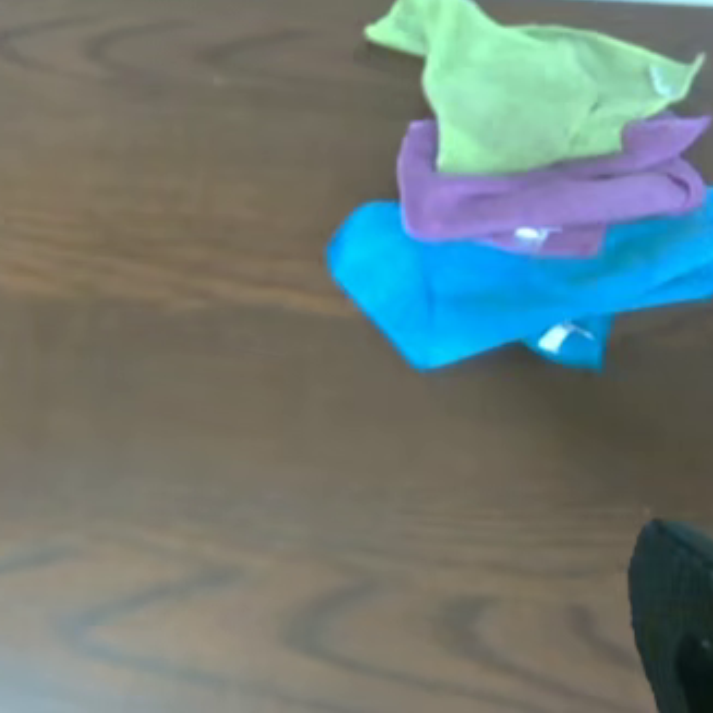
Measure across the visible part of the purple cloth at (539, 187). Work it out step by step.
Actual size ≈ 22.5 cm
Endpoints: (400, 190), (703, 185)
Size in pixels = √((703 − 400)² + (190 − 185)²) = 303 px
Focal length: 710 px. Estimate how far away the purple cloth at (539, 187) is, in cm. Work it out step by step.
Depth = focal length × actual size / size in pixels = 710 × 22.5 / 303 = 52.7 cm
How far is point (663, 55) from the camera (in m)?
0.615
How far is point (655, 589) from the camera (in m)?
0.089
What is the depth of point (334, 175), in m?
0.567
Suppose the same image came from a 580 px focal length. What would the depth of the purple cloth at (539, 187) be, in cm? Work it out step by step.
Depth = focal length × actual size / size in pixels = 580 × 22.5 / 303 = 43.1 cm
